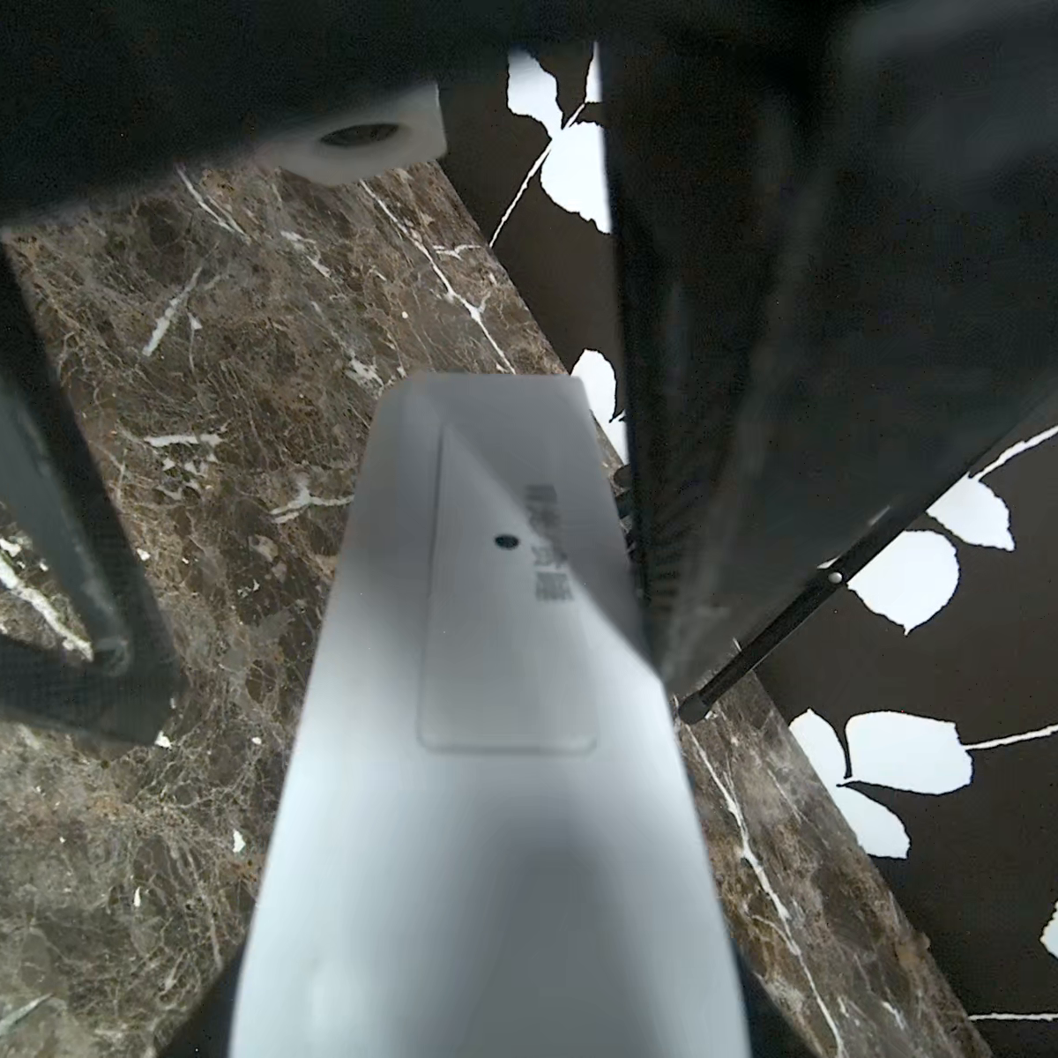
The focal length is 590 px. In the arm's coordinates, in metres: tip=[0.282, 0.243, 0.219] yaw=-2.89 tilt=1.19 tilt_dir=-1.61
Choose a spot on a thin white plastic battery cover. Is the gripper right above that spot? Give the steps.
Thin white plastic battery cover: at (415, 839)
Where the gripper would land: (176, 952)
Gap right in the picture ≈ -0.029 m (measured parallel to the ground, though from here the point appears right of the landing spot)
Gap up in the picture ≈ -0.003 m
Picture right, in the arm's axes = (cos(yaw), sin(yaw)) = (cos(-2.89), sin(-2.89)) = (-0.969, -0.249)
Picture up, in the arm's axes = (-sin(yaw), cos(yaw)) = (0.249, -0.969)
Move = gap right × picture right + gap up × picture up = -0.029 × (-0.969, -0.249) + (-0.003) × (0.249, -0.969) = (0.027, 0.010) m
Target = tip + move = (0.282, 0.243) + (0.027, 0.010) = (0.309, 0.253) m
Length of the move = √(0.027² + 0.010²) = 0.029 m
Lined up (within 0.02 m)? 0.029 ≥ 0.02, so no
